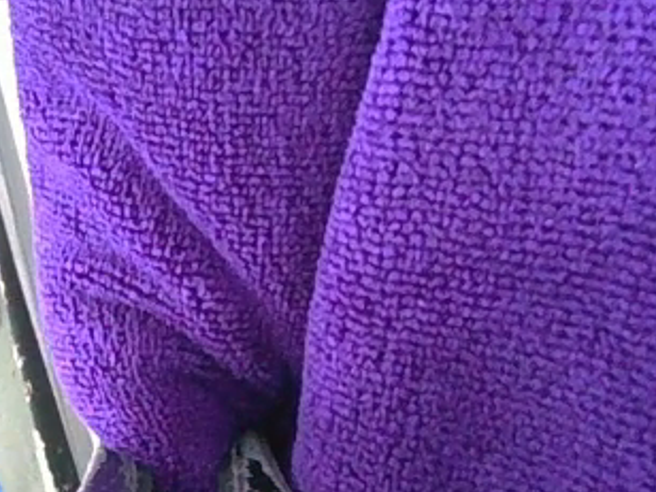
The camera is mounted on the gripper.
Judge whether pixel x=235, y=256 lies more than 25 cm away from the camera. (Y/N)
N.
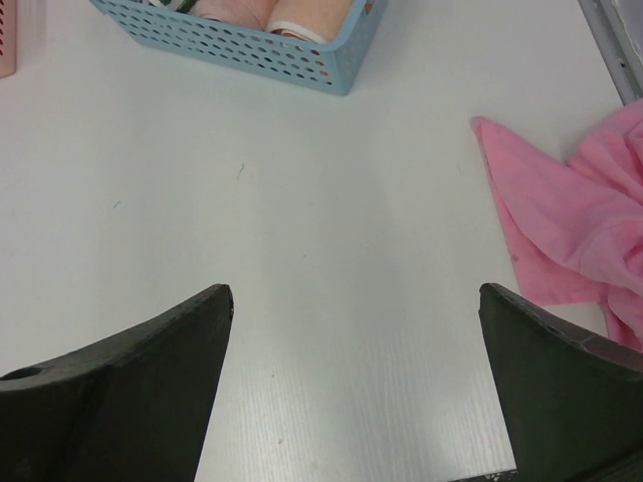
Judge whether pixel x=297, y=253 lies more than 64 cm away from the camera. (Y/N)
N.
